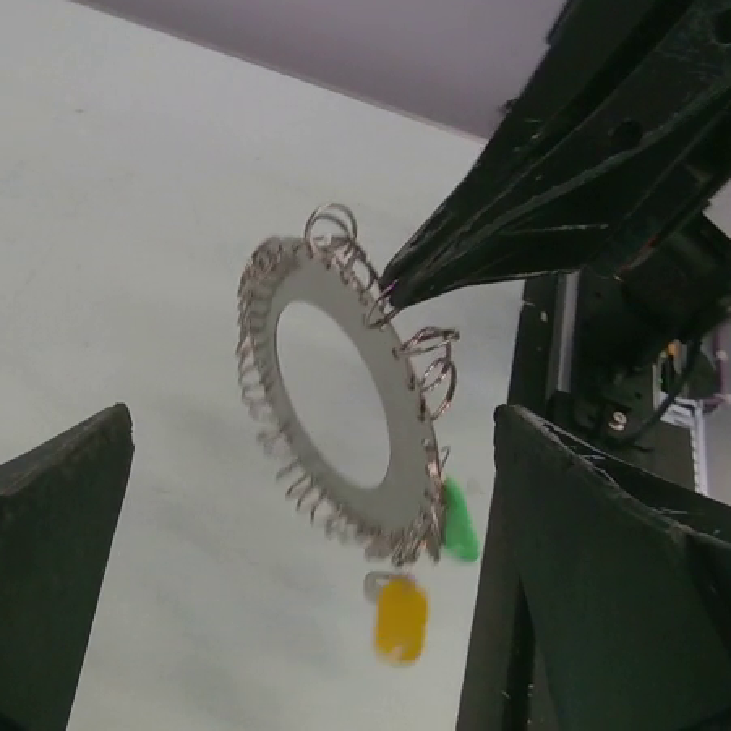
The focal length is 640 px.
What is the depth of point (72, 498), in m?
0.112
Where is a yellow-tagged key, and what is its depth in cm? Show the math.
Position in the image: (402, 605)
Opposite edges: (398, 664), (404, 578)
Span in the image = √((404 − 398)² + (664 − 578)²) = 86 px
Real span ≈ 5.2 cm
Distance from the camera = focal length × real span / span in the image = 640 × 5.2 / 86 = 38.7 cm
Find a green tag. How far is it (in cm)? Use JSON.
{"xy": [461, 551], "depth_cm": 43.4}
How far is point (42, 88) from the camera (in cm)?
63.0
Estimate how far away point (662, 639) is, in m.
0.077
